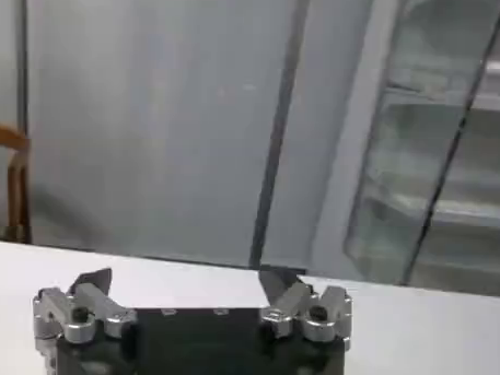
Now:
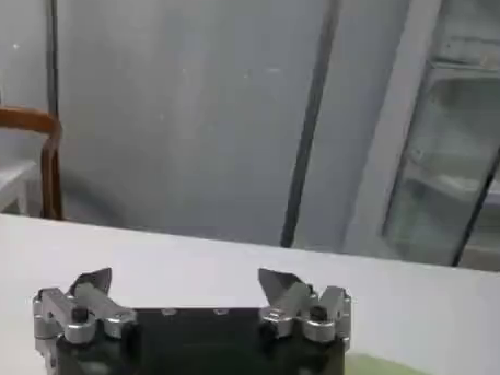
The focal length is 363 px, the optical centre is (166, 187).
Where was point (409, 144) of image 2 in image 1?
[368, 164]
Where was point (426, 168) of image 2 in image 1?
[382, 187]
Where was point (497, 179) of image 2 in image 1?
[441, 199]
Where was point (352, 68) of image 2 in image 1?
[315, 90]
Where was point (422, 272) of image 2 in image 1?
[369, 291]
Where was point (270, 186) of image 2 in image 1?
[239, 203]
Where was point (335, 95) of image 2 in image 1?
[299, 116]
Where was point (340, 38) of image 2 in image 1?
[303, 62]
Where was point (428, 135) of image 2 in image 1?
[383, 155]
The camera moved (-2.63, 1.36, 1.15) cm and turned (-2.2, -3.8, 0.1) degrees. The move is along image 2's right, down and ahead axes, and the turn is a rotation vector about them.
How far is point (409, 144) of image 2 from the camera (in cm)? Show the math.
Match in image 1: (368, 164)
Lens distortion: small
Corrected for the turn = (368, 164) rotated by (2.2, 3.8, -0.1) degrees = (401, 148)
Disparity in x = 401 - 409 = -8 px, too small to triangulate
Depth ≈ 137.2 cm
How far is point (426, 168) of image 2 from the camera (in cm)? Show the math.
Match in image 1: (382, 187)
Lens distortion: small
Corrected for the turn = (382, 187) rotated by (2.2, 3.8, -0.1) degrees = (416, 172)
Disparity in x = 416 - 426 = -10 px
Pixels from centre = 416 - 166 = 250 px
Depth = (focal length * move right - pixels from centre * move ahead) / disparity = (363 * (-2.63) - 250 * 1.15) / (-10) = (-954.69 - 287.5) / (-10) = -1242.19 / (-10) = 124.2 cm
